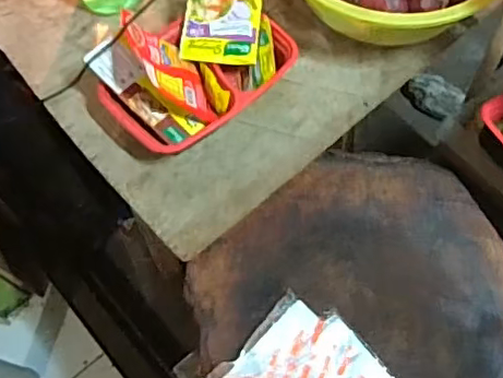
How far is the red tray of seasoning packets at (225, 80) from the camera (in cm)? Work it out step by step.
Opposite edges: (132, 142), (277, 22)
Real size ≈ 21.8 cm
Size in pixels = sqrt((277 - 132)^2 + (142 - 22)^2) = 188 px
Focal length ≈ 620 px
Depth = focal length * real size / size in pixels = 620 * 21.8 / 188 = 71.9 cm
